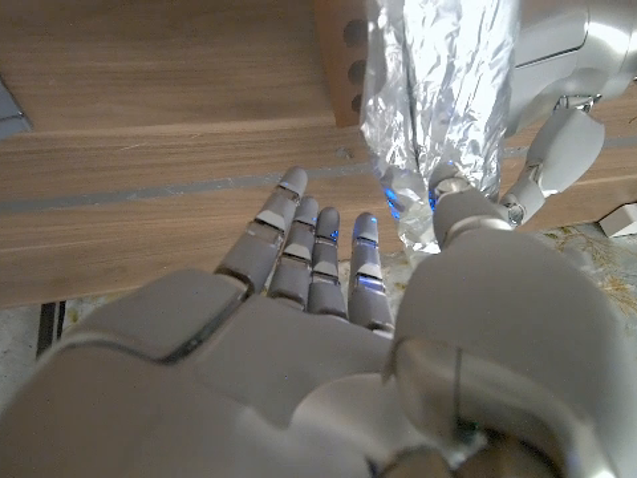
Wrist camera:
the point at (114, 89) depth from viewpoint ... 283 millimetres
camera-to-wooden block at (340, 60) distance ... 237 millimetres
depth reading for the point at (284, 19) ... 246 millimetres
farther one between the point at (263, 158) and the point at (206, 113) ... the point at (263, 158)
